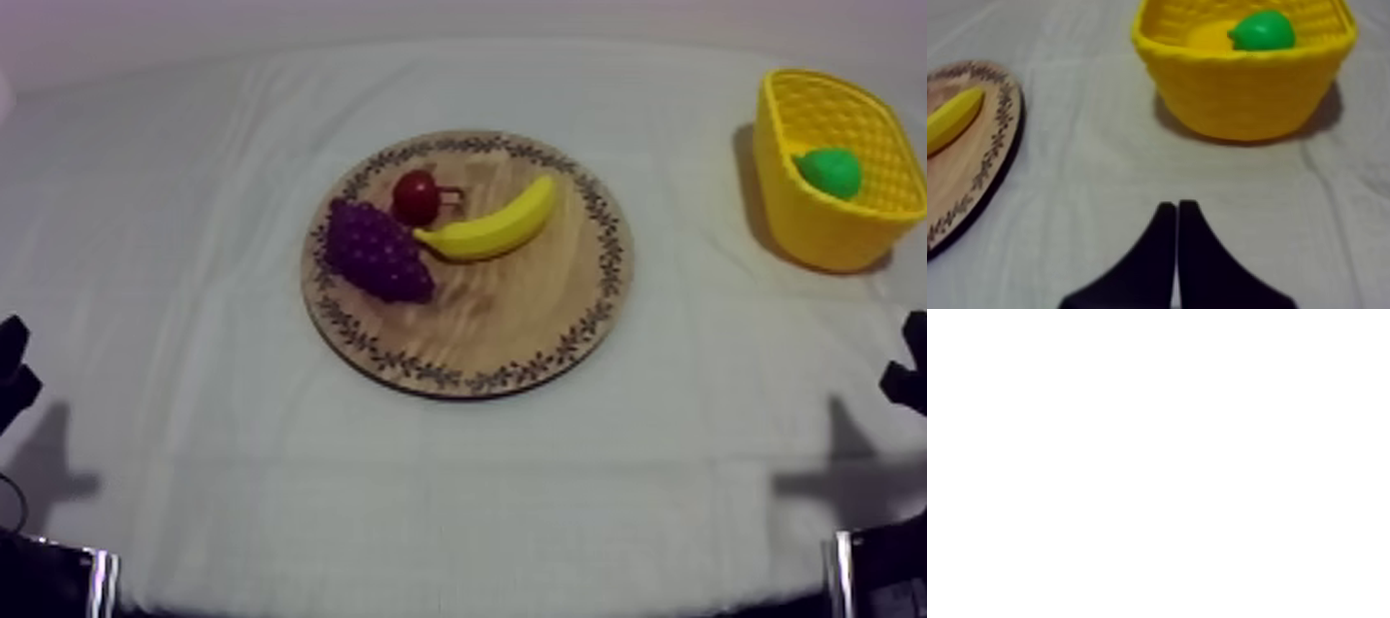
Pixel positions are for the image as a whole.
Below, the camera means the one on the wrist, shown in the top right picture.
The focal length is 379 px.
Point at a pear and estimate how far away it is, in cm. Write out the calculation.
Pixel: (1262, 30)
Endpoints: (1232, 30), (1292, 30)
Span in pixels = 1292 − 1232 = 60 px
Real span ≈ 6.2 cm
Distance from the camera = focal length × real span / span in pixels = 379 × 6.2 / 60 = 39.2 cm
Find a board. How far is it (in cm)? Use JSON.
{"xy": [941, 186], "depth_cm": 32.1}
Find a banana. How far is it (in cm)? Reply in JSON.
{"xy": [936, 124], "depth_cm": 34.3}
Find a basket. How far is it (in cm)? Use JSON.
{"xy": [1242, 90], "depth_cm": 27.3}
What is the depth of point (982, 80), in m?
0.418
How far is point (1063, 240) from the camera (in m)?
0.283
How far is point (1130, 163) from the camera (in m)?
0.330
